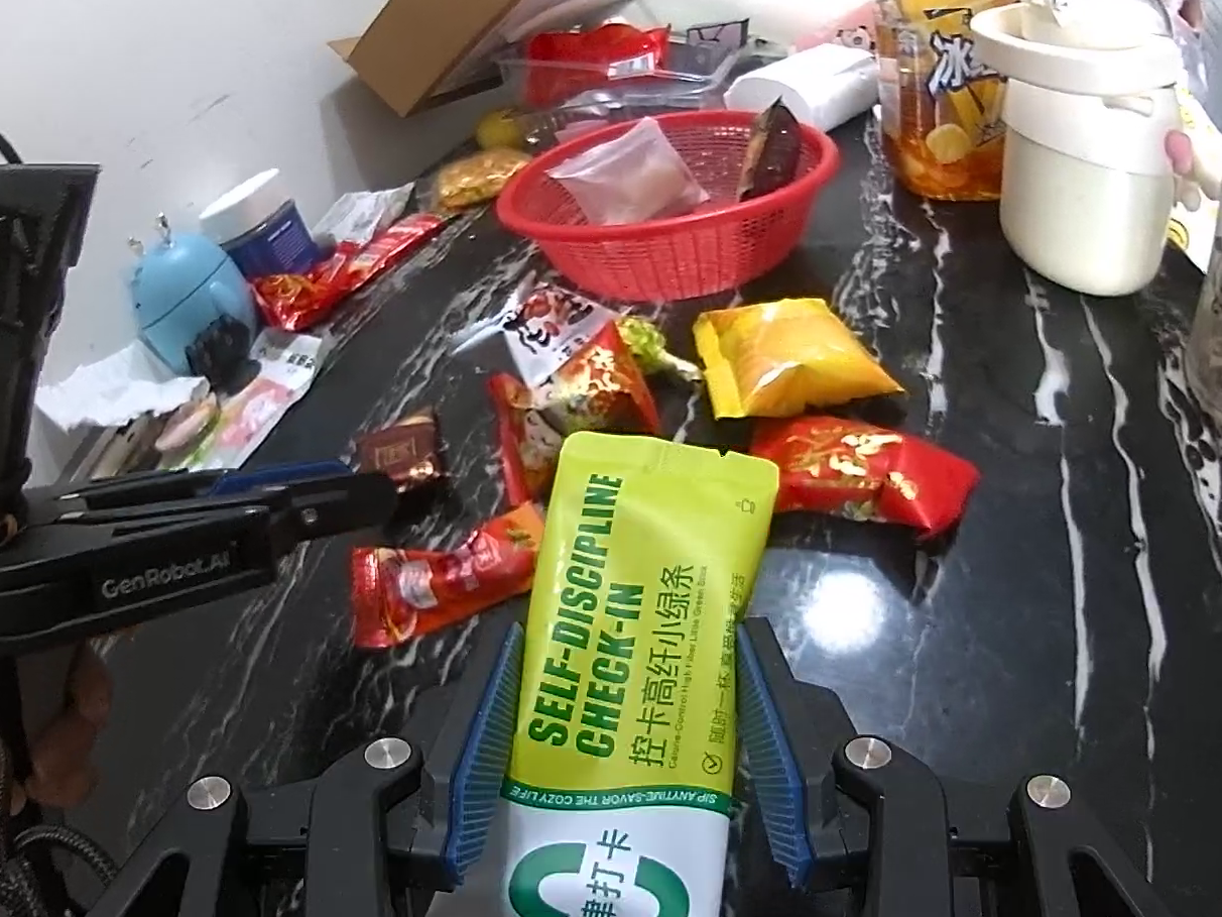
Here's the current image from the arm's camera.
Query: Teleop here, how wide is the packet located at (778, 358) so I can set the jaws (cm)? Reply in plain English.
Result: The packet located at (778, 358) is approximately 6.0cm in width.
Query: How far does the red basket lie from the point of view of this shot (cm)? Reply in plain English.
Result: The range from the camera to the red basket is 26.1cm.
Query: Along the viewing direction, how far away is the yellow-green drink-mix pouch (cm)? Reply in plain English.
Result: Relative to the camera, the yellow-green drink-mix pouch sits at a depth of 8.9cm.
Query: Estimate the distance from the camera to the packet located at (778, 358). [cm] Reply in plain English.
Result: The photo places the packet located at (778, 358) at a depth of 21.0cm.
